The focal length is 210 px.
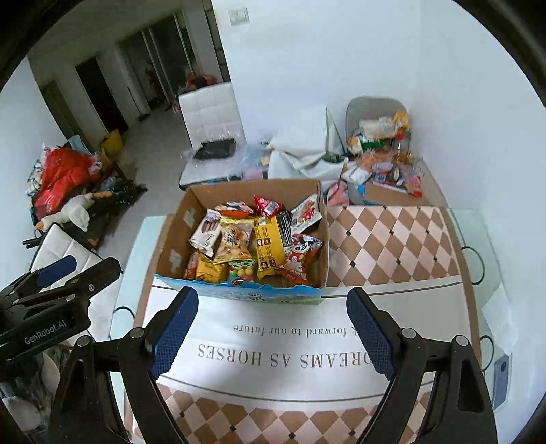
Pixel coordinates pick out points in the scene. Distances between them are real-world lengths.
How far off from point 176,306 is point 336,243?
1.398ft

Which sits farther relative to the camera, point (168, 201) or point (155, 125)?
point (155, 125)

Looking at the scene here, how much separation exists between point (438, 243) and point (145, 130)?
388.7cm

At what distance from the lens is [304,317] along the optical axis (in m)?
0.385

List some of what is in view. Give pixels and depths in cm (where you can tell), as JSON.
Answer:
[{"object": "white printed band", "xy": [273, 348]}, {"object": "open cardboard box", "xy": [172, 238], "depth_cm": 42.9}]

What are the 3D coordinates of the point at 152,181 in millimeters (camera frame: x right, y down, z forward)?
(-1216, -521, 1859)

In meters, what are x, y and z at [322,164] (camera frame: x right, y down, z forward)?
(0.250, -0.331, 0.971)

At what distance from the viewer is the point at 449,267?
1.237 feet

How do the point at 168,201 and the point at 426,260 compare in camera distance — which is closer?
the point at 426,260

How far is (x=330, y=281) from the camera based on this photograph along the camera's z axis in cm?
41.9

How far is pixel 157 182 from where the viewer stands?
182.2 centimetres

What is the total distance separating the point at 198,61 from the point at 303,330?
12.919 feet

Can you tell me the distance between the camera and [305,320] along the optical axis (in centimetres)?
38.1

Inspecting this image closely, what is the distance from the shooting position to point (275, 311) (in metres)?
0.399

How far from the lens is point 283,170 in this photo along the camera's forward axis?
0.955 metres

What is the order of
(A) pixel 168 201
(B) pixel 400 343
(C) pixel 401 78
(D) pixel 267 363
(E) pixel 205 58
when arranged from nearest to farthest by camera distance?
(B) pixel 400 343 → (D) pixel 267 363 → (C) pixel 401 78 → (A) pixel 168 201 → (E) pixel 205 58

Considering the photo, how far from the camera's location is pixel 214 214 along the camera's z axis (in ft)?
1.682

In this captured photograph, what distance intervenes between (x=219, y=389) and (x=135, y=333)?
36.6cm
